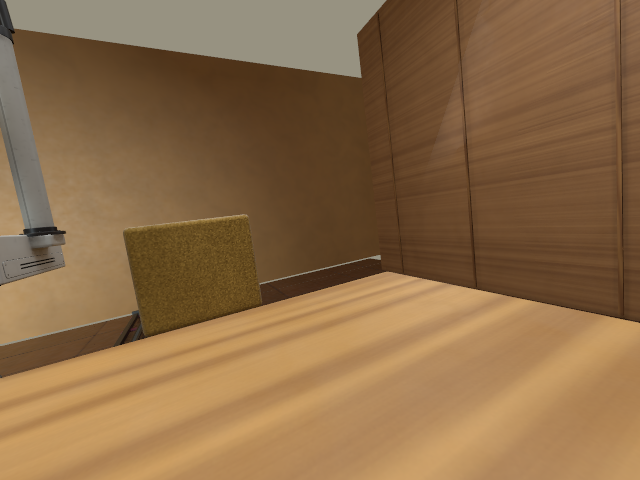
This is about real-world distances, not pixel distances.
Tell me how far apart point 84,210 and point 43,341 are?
132.1cm

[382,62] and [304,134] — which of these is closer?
[382,62]

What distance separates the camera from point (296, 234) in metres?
3.916

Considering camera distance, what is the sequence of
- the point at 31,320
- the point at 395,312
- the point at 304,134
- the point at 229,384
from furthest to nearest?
the point at 304,134, the point at 31,320, the point at 395,312, the point at 229,384

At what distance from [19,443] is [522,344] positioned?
29.9 cm

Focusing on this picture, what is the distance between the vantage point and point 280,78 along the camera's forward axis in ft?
12.233

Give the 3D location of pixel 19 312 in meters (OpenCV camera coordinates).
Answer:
(-2.991, 0.722, 2.602)

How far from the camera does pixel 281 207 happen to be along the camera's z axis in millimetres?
3796

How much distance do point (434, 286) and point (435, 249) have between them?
264.2 cm

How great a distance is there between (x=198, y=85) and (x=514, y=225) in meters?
3.735

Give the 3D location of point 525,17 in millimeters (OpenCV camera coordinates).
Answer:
(1392, -1507, 1770)

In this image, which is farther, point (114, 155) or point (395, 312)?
point (114, 155)

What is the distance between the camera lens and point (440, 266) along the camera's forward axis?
2701mm

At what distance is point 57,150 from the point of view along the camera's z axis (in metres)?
2.691

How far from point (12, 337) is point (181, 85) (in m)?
3.204

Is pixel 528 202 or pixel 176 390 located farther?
pixel 528 202

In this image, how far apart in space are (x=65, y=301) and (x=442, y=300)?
3800 millimetres

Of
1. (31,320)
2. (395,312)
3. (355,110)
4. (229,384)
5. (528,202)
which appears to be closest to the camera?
(229,384)

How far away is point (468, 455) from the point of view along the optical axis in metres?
0.103

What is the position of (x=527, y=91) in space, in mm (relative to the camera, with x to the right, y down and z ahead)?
(1449, -1037, 1825)

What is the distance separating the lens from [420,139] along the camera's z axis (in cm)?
267.0

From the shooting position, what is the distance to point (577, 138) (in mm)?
1639

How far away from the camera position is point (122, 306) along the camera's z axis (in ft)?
9.776
